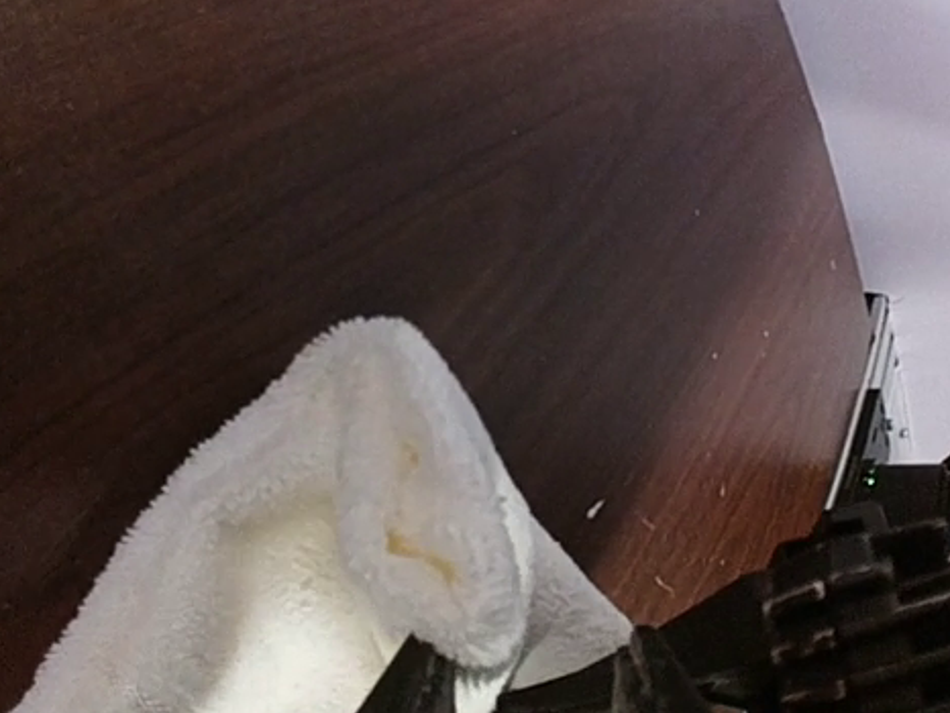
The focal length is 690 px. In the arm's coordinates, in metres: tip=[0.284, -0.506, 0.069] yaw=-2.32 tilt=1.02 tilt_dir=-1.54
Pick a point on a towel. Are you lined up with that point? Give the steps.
Towel: at (351, 516)
Going straight down, the gripper lands at: (379, 612)
Gap right in the picture ≈ -0.004 m
Gap up in the picture ≈ 0.018 m
Picture right, in the arm's axes = (cos(yaw), sin(yaw)) = (cos(-2.32), sin(-2.32)) = (-0.681, -0.732)
Picture up, in the arm's axes = (-sin(yaw), cos(yaw)) = (0.732, -0.681)
Move = gap right × picture right + gap up × picture up = -0.004 × (-0.681, -0.732) + 0.018 × (0.732, -0.681) = (0.016, -0.009) m
New position = tip + move = (0.284, -0.506) + (0.016, -0.009) = (0.300, -0.515) m
Distance to move = √(0.016² + (-0.009)²) = 0.018 m
Lined up (within 0.02 m)? 0.018 < 0.02, so yes
